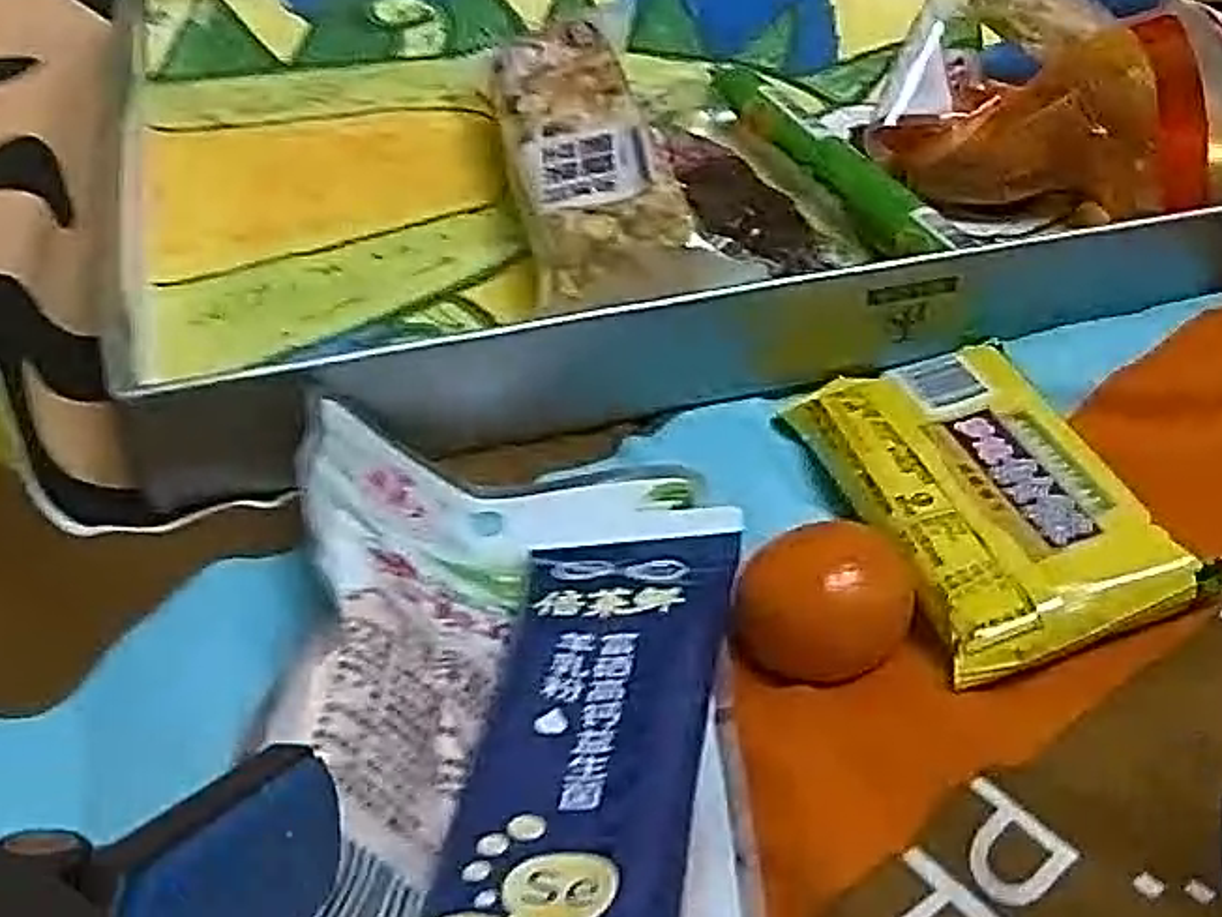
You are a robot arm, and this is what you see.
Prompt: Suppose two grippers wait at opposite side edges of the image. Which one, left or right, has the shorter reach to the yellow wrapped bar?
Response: right

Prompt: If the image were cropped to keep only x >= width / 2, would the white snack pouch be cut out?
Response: yes

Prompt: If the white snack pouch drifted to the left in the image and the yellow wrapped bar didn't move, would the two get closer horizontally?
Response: no

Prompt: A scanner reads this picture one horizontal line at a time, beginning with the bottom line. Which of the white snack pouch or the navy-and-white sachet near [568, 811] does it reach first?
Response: the navy-and-white sachet

